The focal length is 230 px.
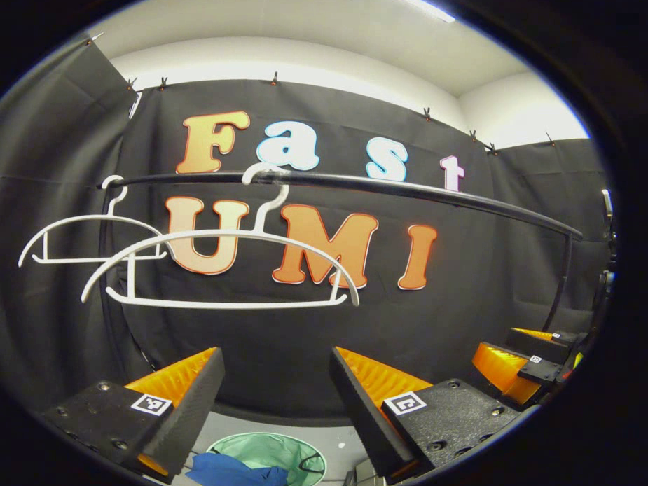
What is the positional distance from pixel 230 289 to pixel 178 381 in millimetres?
678

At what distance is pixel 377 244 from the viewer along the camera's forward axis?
769mm

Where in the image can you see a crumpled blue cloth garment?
(235, 474)

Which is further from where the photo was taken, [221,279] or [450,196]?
[221,279]

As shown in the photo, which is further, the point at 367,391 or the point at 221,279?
the point at 221,279

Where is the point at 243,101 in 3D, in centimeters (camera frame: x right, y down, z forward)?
(-27.1, -61.7, 65.3)

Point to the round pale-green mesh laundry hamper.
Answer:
(280, 453)

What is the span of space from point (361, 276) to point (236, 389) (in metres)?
0.80

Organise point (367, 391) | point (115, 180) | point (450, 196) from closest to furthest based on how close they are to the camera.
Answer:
point (367, 391) → point (450, 196) → point (115, 180)

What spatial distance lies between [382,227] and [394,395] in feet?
2.38

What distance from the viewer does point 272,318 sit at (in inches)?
29.25

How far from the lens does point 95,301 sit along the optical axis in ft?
1.59

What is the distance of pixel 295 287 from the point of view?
2.408ft

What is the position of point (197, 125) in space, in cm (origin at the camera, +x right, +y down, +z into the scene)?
(-43.5, -50.4, 61.9)

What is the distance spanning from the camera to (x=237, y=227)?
2.228 ft

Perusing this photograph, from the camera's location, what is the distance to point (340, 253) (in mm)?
745

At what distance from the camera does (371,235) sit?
30.18 inches

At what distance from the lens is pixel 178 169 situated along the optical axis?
24.28 inches

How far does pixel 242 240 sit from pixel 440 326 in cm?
88.0
